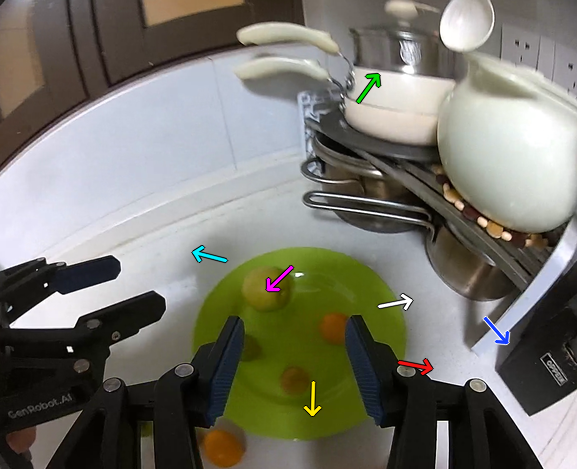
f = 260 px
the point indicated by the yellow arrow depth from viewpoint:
18 cm
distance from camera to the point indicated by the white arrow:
27 cm
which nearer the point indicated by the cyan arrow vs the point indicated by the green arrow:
The point indicated by the green arrow
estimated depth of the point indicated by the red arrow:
21 cm
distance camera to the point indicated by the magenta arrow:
26 cm
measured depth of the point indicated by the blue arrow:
20 cm
